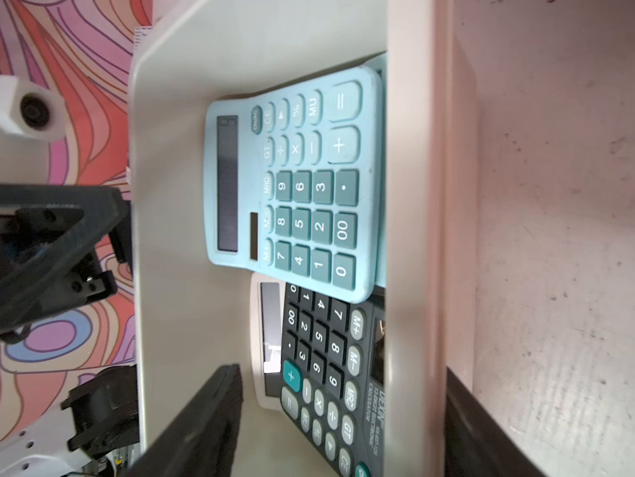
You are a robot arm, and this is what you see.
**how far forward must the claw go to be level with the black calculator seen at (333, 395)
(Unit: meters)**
roughly 0.053 meters

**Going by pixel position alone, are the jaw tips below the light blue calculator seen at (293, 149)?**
yes

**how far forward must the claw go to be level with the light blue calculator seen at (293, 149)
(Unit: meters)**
roughly 0.103 meters

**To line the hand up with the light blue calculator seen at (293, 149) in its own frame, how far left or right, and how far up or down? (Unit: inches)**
1.1 inches left, then 1.9 inches up

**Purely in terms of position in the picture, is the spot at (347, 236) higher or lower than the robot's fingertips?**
higher

